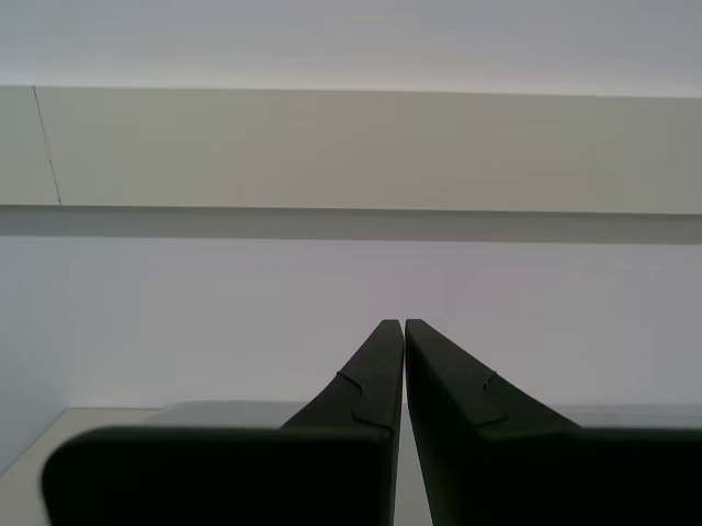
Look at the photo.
Q1. How long would a straight line from pixel [97, 136] to pixel [64, 45] be? (Unit: millimetres)
A1. 90 mm

Q2. How long would a straight line from pixel [344, 135] to pixel [275, 136] be? (Unit: millimetres)
A2. 67 mm

Q3. How long would a straight line from pixel [26, 288] to pixel [442, 105] be? (Unit: millimetres)
A3. 533 mm

Q4. Which would the camera see as farther away: pixel [442, 105] or pixel [26, 288]?
A4. Pixel [26, 288]

Q5. Along the viewing direction, how far away is pixel [344, 135]? (Unit: millimetres)
A5. 415 mm

Q6. Work out how far pixel [128, 170] is from the camera's viewpoint. (Unit: millimetres)
A6. 427 mm

